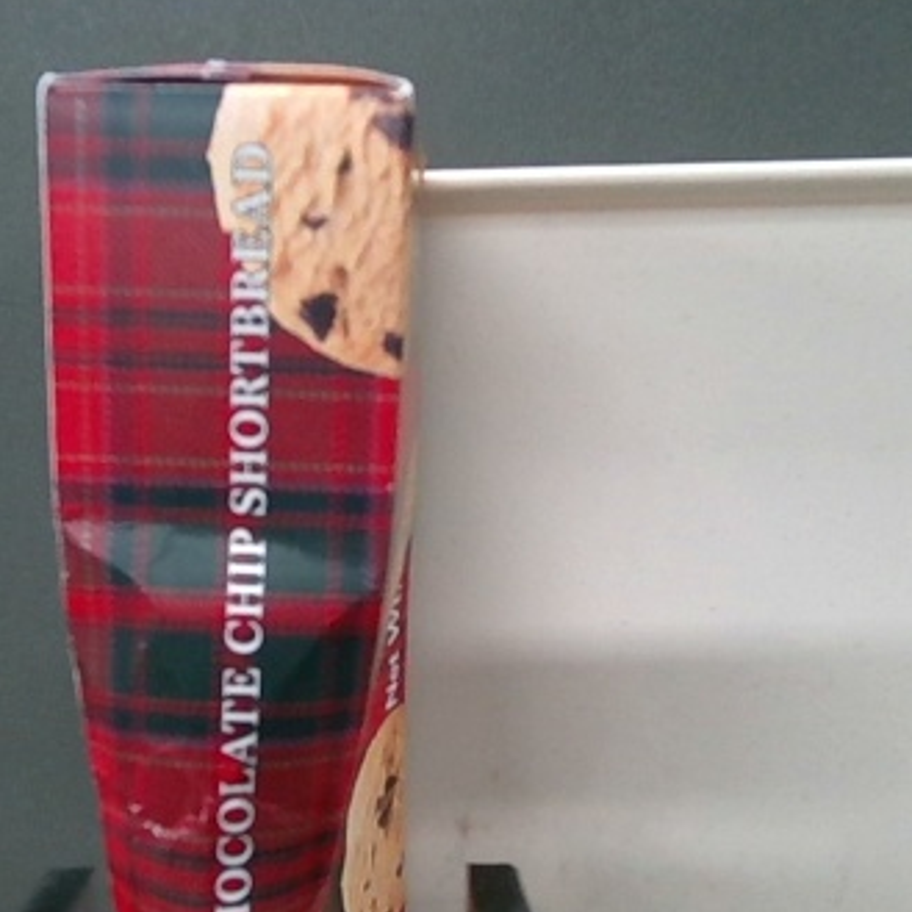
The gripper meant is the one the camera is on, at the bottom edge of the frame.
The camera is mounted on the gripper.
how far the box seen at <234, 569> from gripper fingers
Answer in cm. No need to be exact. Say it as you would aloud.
seven centimetres
